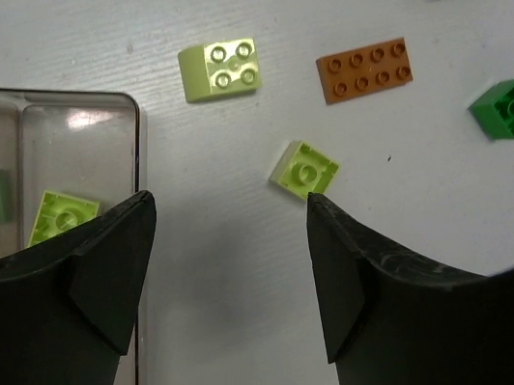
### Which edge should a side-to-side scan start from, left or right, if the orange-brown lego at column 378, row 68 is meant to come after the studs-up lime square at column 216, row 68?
left

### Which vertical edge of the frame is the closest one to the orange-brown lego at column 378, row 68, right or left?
right

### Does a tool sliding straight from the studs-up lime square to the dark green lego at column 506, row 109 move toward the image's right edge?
yes

